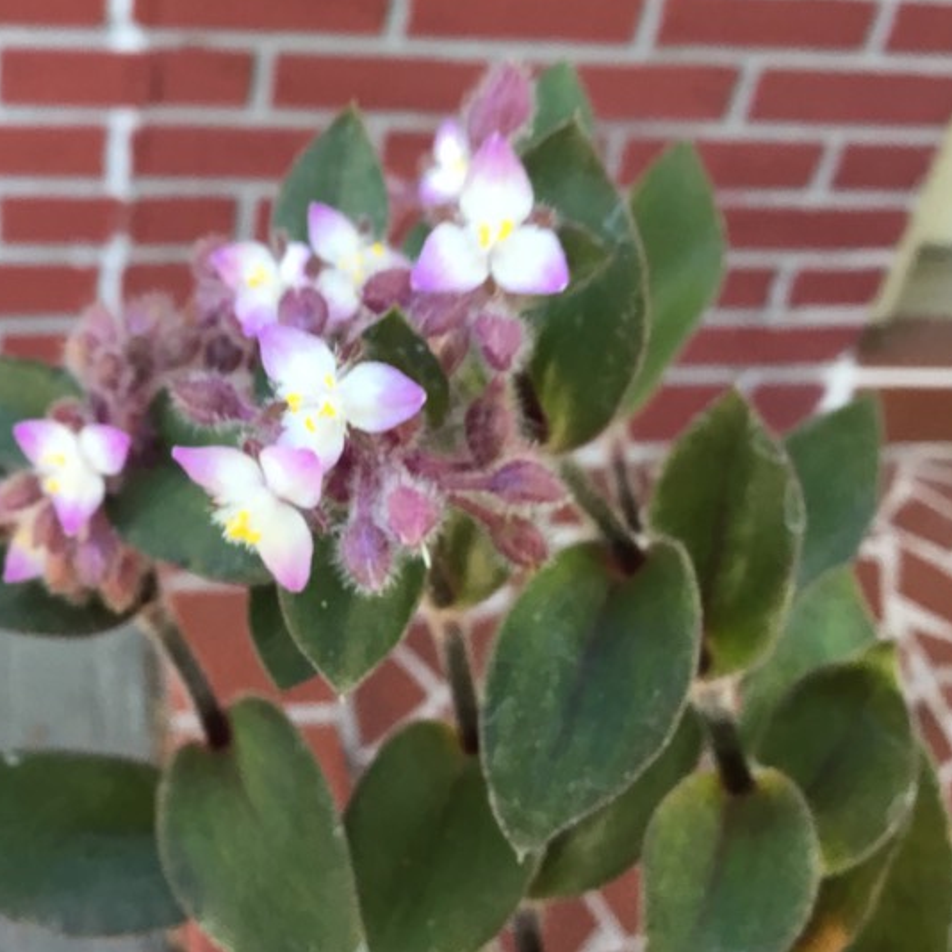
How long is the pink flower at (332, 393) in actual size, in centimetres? about 1.9 centimetres
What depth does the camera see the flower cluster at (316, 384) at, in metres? about 0.296 metres
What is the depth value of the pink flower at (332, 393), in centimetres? about 29.5 centimetres
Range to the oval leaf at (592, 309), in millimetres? about 345 millimetres
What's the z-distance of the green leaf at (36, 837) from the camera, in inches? about 14.8 inches
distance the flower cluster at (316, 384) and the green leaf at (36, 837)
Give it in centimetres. about 11.1 centimetres
